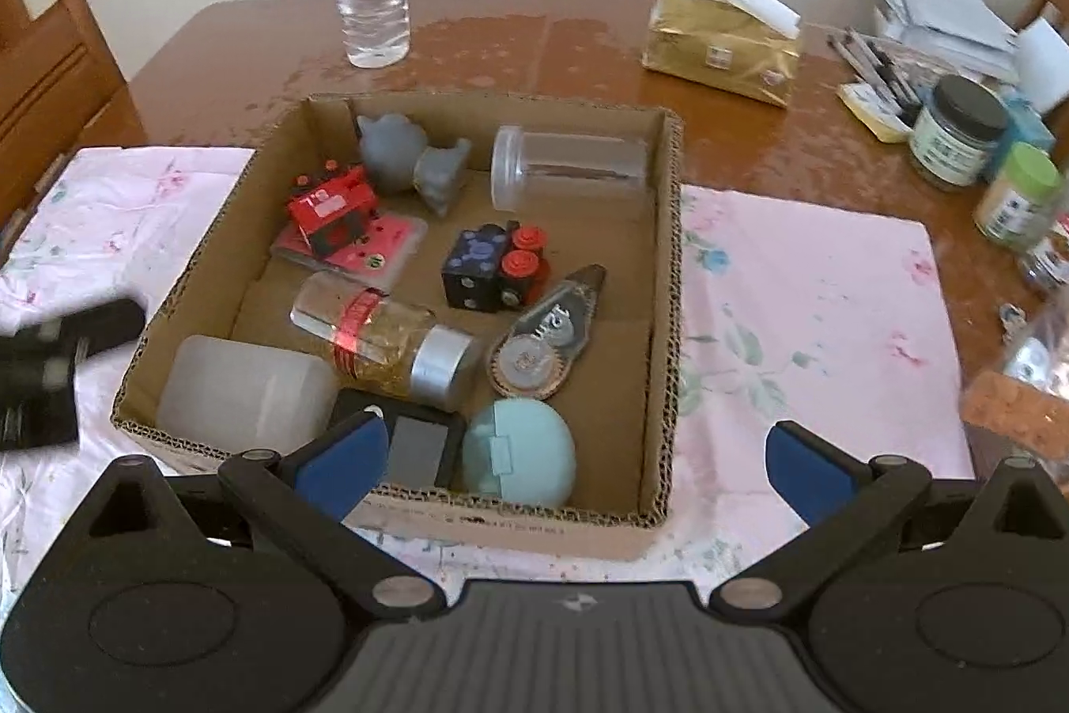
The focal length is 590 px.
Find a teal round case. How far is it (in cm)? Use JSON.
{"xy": [519, 450], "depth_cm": 25.3}
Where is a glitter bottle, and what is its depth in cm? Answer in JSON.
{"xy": [384, 336], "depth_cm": 25.9}
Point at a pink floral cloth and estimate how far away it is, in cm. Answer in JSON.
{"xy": [821, 312], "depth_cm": 34.7}
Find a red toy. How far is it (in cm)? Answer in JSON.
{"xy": [330, 210], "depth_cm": 31.2}
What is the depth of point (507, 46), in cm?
51.5
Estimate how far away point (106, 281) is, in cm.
33.3
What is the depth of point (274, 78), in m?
0.486
